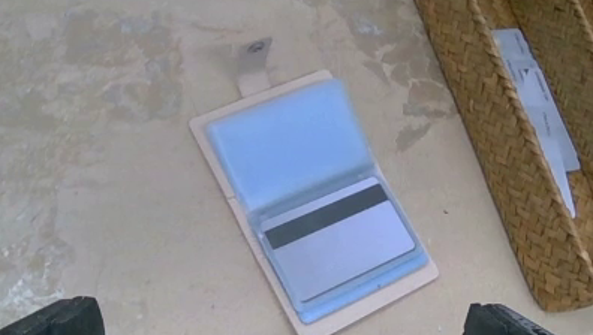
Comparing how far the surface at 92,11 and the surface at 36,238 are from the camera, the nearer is the surface at 36,238.
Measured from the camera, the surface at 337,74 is 458 mm away.
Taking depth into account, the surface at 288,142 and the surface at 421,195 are 99 mm apart.
